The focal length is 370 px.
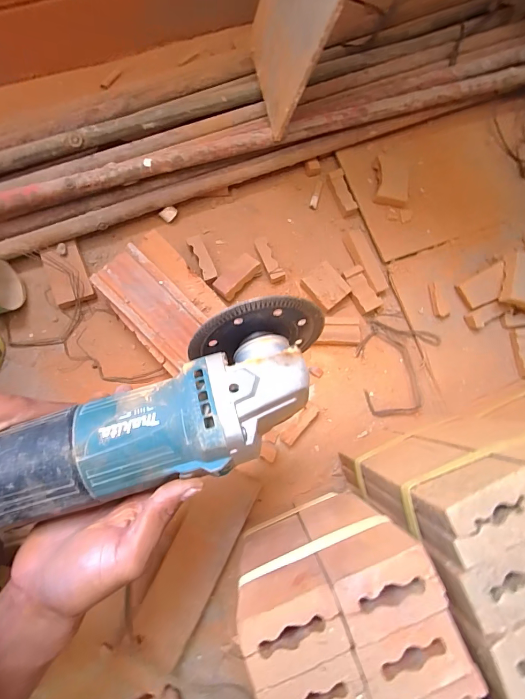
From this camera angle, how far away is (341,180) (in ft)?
1.65

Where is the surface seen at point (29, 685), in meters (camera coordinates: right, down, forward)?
(-0.134, 0.193, 0.210)

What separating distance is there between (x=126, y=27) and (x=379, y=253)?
0.46 metres

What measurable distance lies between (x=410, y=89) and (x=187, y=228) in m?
0.35

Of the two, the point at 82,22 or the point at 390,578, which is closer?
the point at 390,578

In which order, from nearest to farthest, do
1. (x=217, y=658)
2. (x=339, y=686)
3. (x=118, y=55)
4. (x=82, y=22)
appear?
(x=339, y=686)
(x=217, y=658)
(x=82, y=22)
(x=118, y=55)

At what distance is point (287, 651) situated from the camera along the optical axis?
0.699 ft

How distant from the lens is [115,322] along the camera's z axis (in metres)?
0.47

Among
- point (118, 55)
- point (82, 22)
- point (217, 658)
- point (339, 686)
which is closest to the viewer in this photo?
point (339, 686)

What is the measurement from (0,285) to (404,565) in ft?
1.65

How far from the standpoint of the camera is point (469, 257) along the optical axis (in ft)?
1.65

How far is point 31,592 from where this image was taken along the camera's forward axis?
0.21 metres

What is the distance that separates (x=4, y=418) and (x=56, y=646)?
13.6cm

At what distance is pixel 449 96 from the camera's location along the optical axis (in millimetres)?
489

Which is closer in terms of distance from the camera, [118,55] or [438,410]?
[438,410]

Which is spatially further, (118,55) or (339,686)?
(118,55)

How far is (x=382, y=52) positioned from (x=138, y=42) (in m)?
0.34

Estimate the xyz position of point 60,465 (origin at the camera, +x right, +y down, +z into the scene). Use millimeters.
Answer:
(-113, 65, 204)

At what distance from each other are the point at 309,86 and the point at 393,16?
0.15 m

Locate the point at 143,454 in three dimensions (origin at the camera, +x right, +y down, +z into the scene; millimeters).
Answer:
(-68, 60, 209)

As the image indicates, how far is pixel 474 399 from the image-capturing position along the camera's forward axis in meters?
0.47

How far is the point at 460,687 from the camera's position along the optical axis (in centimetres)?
21.7

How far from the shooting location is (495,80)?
49.8cm
